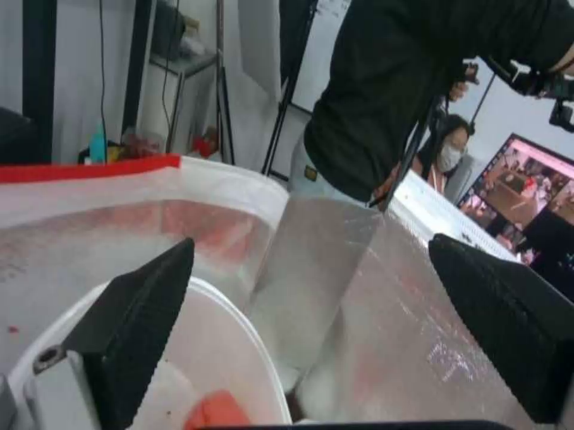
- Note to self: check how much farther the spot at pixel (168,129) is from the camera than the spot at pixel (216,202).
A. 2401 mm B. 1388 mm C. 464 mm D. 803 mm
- B. 1388 mm
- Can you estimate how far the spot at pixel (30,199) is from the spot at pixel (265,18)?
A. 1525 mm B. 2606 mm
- A. 1525 mm
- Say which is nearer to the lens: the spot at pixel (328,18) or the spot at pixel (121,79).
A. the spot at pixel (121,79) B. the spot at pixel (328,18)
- A. the spot at pixel (121,79)
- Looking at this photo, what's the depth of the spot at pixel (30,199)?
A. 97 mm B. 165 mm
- B. 165 mm
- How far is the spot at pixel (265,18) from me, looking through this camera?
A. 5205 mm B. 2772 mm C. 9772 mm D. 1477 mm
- D. 1477 mm
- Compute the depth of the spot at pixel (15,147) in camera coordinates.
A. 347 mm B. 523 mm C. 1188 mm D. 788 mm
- B. 523 mm
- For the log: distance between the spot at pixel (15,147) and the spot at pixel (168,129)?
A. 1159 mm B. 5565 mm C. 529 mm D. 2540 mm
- A. 1159 mm
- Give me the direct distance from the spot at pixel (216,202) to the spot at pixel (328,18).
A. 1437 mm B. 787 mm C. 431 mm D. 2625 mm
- D. 2625 mm
